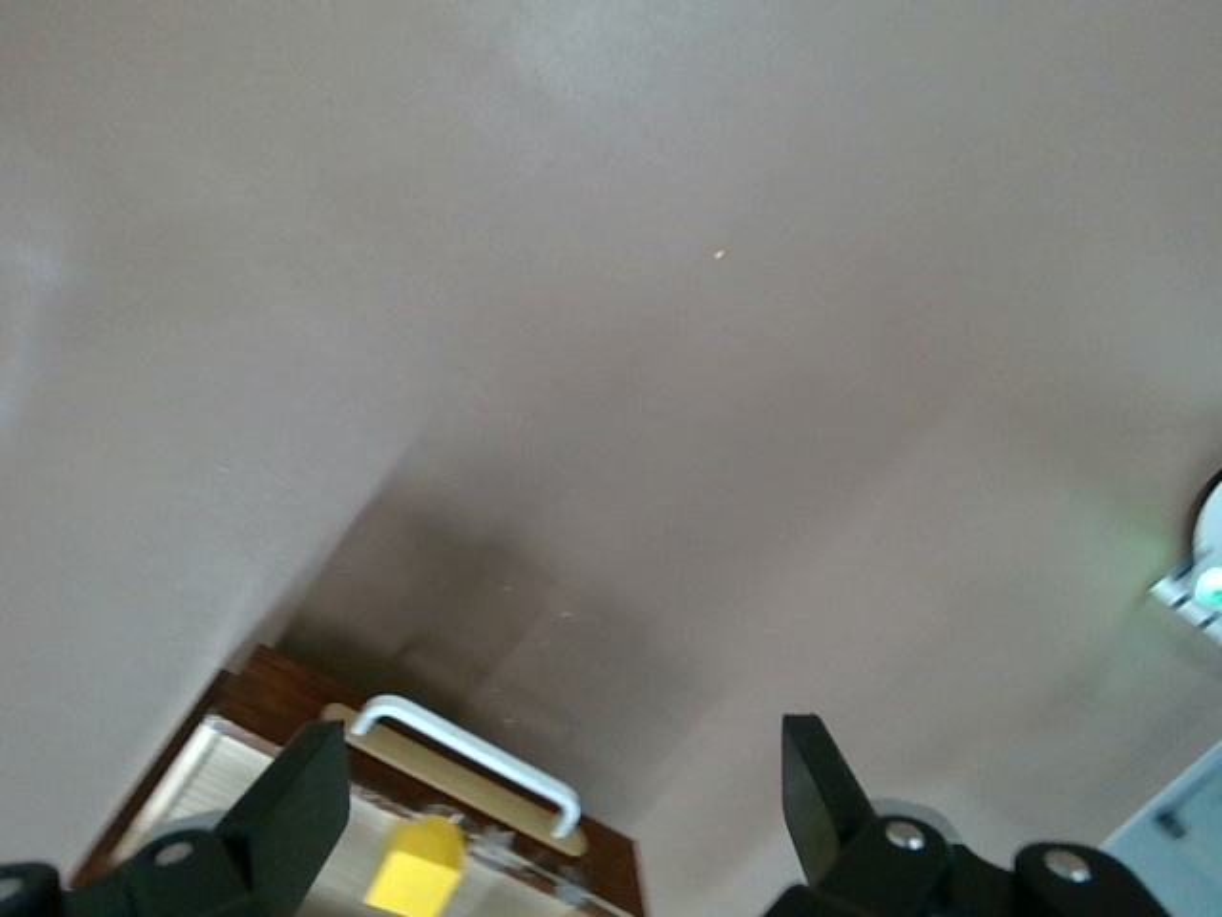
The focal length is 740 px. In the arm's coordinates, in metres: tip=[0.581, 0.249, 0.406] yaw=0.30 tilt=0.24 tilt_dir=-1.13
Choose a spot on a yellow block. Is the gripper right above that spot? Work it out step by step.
Yellow block: at (417, 877)
Spot straight below the gripper: (576, 352)
Gap right in the picture ~ -0.114 m
Gap up in the picture ~ -0.314 m
Picture right, in the arm's axes = (cos(yaw), sin(yaw)) = (cos(0.30), sin(0.30)) = (0.955, 0.296)
Picture up, in the arm's axes = (-sin(yaw), cos(yaw)) = (-0.296, 0.955)
Move = gap right * picture right + gap up * picture up = -0.114 * (0.955, 0.296) + (-0.314) * (-0.296, 0.955) = (-0.016, -0.334) m
Target = tip + move = (0.581, 0.249) + (-0.016, -0.334) = (0.565, -0.085) m
Length of the move = sqrt((-0.016)**2 + (-0.334)**2) = 0.334 m
Lined up (within 0.02 m)? 0.334 >= 0.02, so no
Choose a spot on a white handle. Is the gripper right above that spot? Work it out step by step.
White handle: at (384, 705)
Spot straight below the gripper: (576, 352)
Gap right in the picture ~ -0.127 m
Gap up in the picture ~ -0.195 m
Picture right, in the arm's axes = (cos(yaw), sin(yaw)) = (cos(0.30), sin(0.30)) = (0.955, 0.296)
Picture up, in the arm's axes = (-sin(yaw), cos(yaw)) = (-0.296, 0.955)
Move = gap right * picture right + gap up * picture up = -0.127 * (0.955, 0.296) + (-0.195) * (-0.296, 0.955) = (-0.064, -0.224) m
Target = tip + move = (0.581, 0.249) + (-0.064, -0.224) = (0.517, 0.025) m
Length of the move = sqrt((-0.064)**2 + (-0.224)**2) = 0.233 m
Lined up (within 0.02 m)? 0.233 >= 0.02, so no
